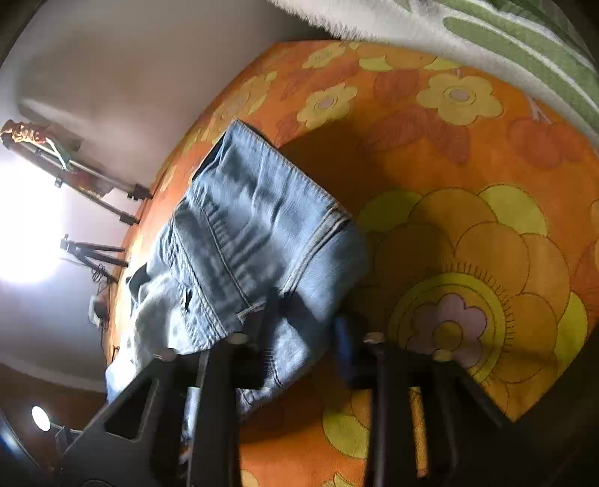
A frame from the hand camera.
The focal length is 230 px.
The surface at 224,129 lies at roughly 0.320 meters from the camera.
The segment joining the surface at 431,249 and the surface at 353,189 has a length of 0.066 meters.
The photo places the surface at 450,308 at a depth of 0.092 meters.
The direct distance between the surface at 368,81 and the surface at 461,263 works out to 0.181 meters.
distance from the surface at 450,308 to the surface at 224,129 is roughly 0.365 meters
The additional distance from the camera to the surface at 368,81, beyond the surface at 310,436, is 0.068 meters.
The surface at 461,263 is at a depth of 0.096 meters.
